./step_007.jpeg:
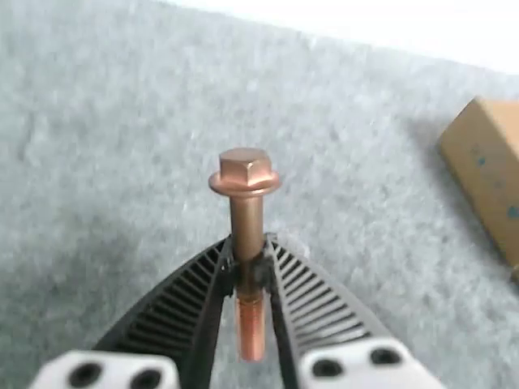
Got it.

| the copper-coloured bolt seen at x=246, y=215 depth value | 0.107m |
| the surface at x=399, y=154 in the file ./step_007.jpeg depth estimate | 0.304m |
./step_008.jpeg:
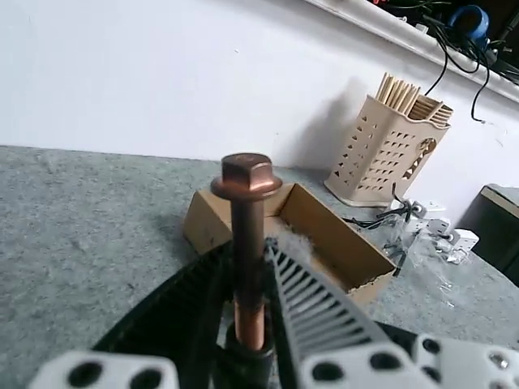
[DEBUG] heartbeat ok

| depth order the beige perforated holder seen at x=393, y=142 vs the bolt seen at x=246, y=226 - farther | the beige perforated holder |
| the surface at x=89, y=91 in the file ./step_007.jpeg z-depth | 0.266m |
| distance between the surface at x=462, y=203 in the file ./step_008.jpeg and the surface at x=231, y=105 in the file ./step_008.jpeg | 0.929m |
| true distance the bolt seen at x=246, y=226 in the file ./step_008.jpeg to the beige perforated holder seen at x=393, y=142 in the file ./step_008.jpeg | 0.514m |
